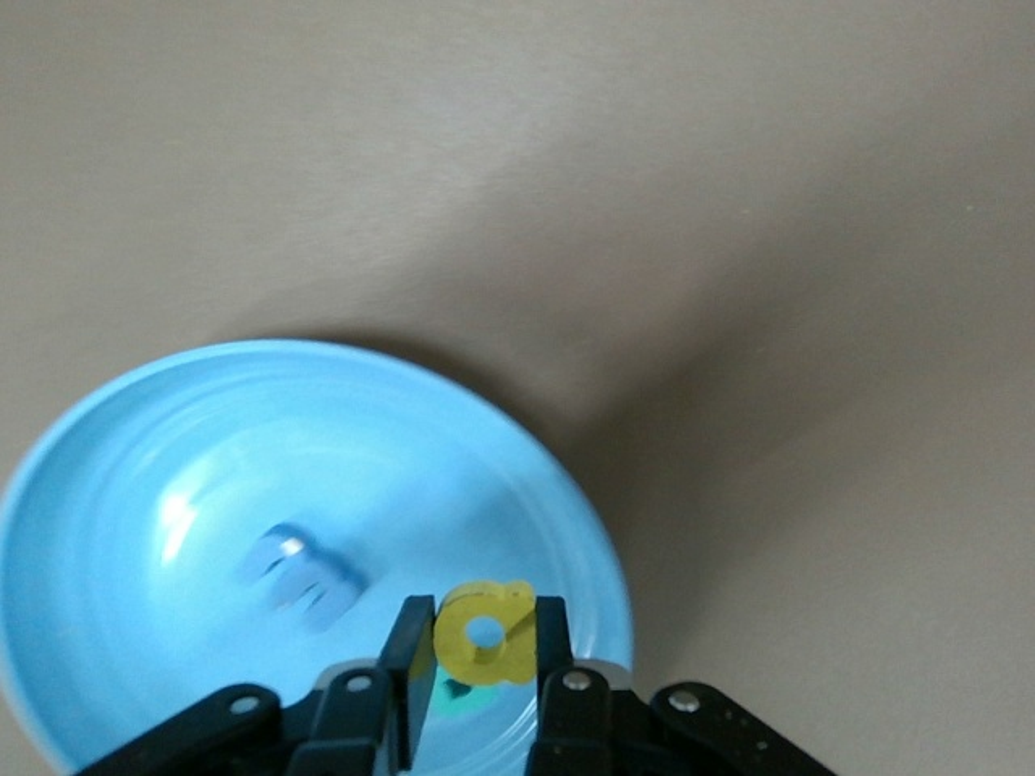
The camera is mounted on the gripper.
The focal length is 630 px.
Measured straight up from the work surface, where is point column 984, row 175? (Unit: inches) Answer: approx. 0 inches
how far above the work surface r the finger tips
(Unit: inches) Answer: approx. 2 inches
